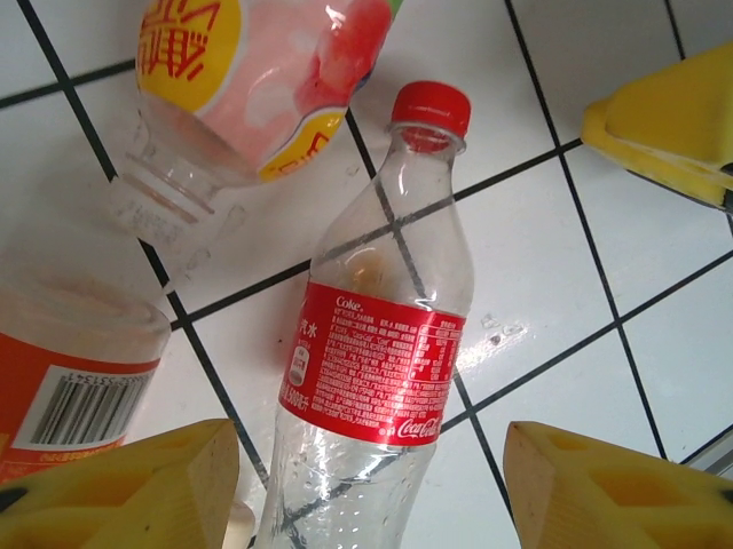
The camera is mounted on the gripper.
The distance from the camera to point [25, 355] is 115 millimetres.
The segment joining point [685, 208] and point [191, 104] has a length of 269 millimetres.
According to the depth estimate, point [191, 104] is 129 millimetres from the camera.
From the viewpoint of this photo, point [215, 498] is 83 millimetres away.
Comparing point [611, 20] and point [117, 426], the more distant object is point [611, 20].
